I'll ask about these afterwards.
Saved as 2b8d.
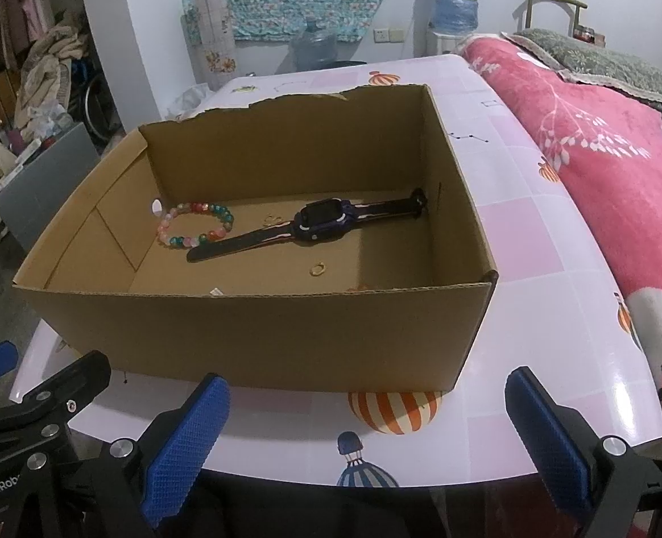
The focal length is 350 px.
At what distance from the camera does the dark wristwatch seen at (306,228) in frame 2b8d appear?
roughly 306 mm
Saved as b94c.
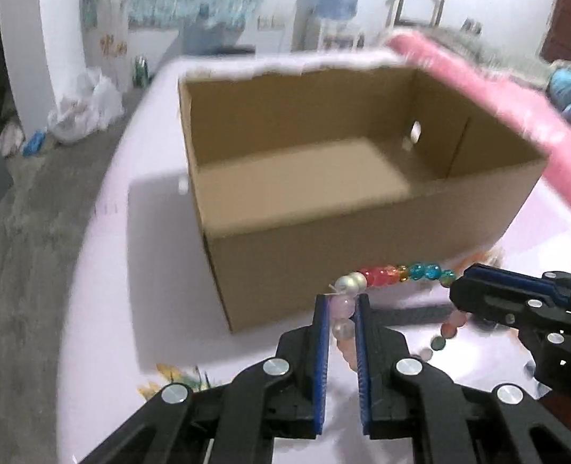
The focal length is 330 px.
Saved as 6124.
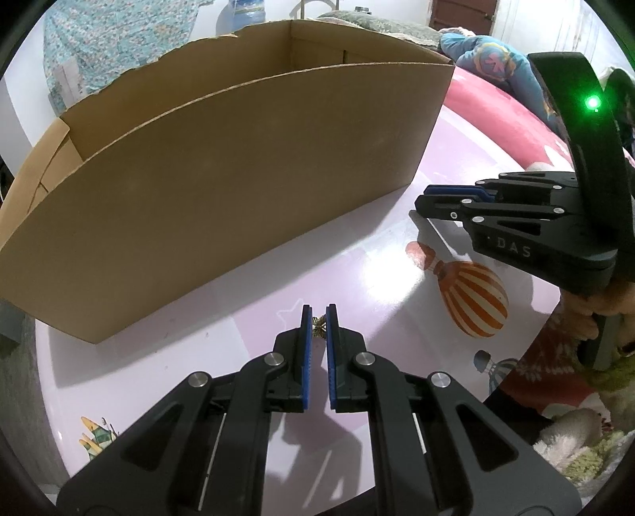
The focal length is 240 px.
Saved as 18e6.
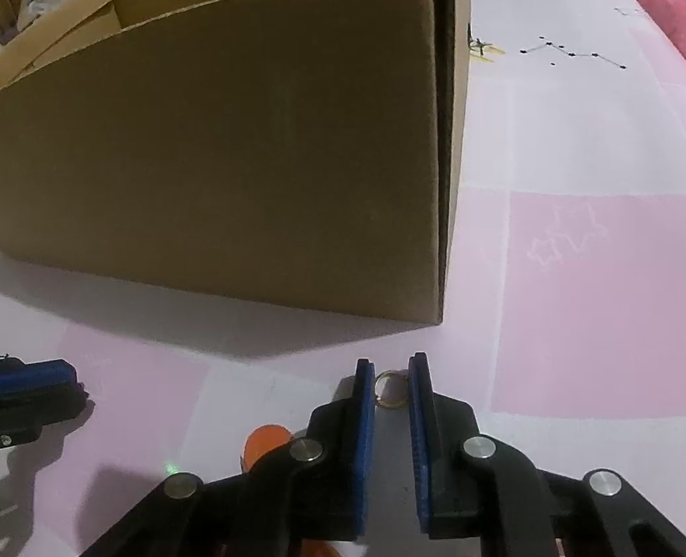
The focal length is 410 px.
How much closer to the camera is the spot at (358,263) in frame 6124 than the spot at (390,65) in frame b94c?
192 mm
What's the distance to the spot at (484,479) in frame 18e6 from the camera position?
roughly 70 mm
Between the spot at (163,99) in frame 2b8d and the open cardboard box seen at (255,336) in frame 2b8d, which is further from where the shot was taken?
the spot at (163,99) in frame 2b8d
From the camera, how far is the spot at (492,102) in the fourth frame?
roughly 204 mm
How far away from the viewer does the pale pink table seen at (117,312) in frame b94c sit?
roughly 239 mm
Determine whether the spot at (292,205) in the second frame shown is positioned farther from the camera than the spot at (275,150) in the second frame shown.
no
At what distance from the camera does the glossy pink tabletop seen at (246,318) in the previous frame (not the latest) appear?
roughly 138 mm
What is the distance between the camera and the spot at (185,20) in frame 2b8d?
roughly 1596 mm
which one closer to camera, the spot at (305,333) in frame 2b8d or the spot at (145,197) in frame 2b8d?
the spot at (305,333) in frame 2b8d
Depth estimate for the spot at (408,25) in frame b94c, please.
roughly 1723 mm
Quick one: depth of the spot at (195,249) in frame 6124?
roughly 116 mm
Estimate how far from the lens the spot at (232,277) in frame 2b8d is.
roughly 301 mm
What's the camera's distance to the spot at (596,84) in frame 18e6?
roughly 193 mm
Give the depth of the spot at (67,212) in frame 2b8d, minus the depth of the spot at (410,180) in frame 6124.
37 mm
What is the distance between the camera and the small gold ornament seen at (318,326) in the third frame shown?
roughly 129 mm
